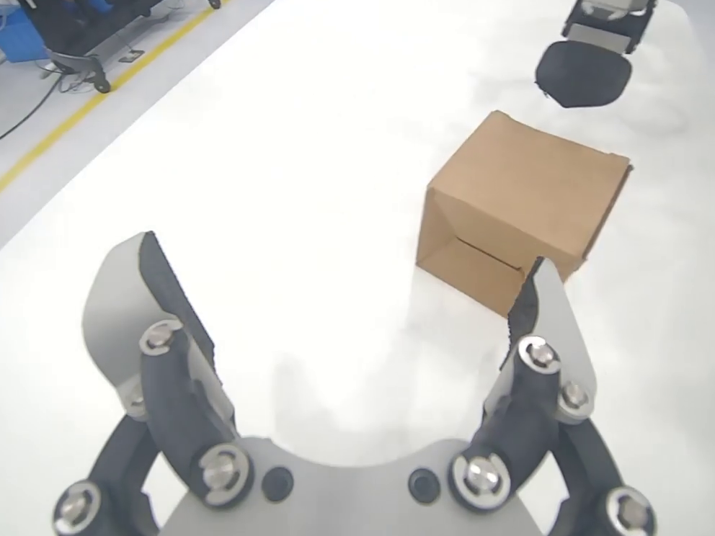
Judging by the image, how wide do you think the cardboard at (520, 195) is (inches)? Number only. 3.2
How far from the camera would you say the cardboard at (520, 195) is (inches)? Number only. 6.9
